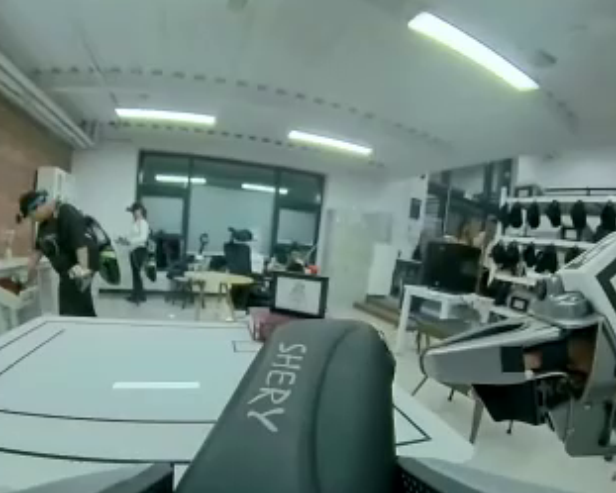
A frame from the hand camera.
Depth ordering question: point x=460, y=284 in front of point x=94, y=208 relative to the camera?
yes
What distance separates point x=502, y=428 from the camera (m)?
1.67
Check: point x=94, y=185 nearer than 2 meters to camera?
no
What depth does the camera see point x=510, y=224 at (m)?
3.01
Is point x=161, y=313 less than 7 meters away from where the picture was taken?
yes
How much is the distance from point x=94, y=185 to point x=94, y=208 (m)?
0.41
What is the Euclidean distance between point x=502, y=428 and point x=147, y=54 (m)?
4.62
